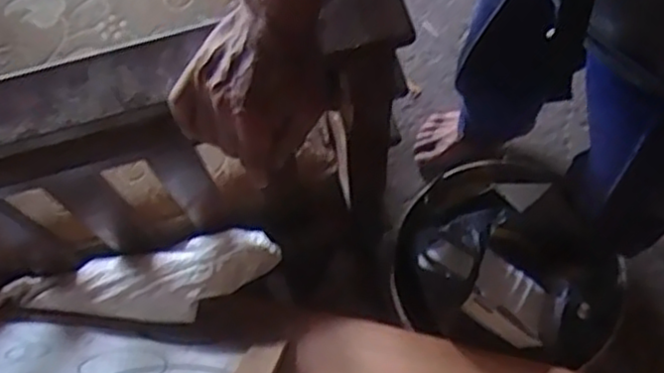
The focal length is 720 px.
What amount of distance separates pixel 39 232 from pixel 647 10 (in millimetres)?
715

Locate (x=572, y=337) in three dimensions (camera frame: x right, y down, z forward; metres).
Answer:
(0.288, 0.182, 0.862)

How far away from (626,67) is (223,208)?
0.526 metres

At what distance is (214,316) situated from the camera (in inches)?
38.25

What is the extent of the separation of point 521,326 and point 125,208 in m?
0.505

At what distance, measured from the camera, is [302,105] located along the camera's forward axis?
56.0cm

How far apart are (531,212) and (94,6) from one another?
2.170ft

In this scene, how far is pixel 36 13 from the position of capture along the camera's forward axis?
1030 mm

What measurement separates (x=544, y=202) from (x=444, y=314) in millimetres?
217

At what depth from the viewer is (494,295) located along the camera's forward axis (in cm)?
84.0

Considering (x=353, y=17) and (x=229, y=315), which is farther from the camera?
(x=229, y=315)

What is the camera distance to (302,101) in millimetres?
558

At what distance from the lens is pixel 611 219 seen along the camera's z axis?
82.7cm

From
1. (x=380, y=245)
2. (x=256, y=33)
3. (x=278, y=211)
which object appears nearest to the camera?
(x=256, y=33)

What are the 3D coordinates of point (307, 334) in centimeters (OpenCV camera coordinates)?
(-3.1, 18.6, 90.0)

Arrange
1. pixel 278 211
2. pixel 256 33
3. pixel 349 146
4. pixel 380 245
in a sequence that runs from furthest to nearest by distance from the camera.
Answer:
1. pixel 380 245
2. pixel 278 211
3. pixel 349 146
4. pixel 256 33

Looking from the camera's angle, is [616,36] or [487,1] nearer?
[616,36]

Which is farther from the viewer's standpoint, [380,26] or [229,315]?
[229,315]

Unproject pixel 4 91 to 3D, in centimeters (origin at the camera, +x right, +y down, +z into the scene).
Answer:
(-25.6, -7.4, 56.7)

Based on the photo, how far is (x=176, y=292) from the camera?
82.9 centimetres

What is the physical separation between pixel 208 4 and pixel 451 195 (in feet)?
1.428

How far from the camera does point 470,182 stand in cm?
101.2

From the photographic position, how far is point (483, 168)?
39.46 inches
